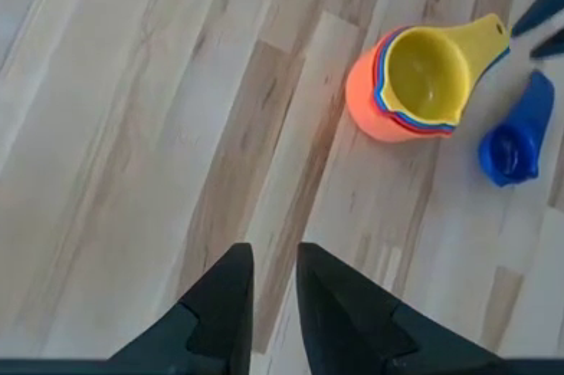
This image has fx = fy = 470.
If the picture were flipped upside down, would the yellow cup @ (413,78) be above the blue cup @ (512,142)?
no
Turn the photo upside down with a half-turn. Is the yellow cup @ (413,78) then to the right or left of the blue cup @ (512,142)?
right
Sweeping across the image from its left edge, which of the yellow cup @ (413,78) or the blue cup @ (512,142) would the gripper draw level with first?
the yellow cup
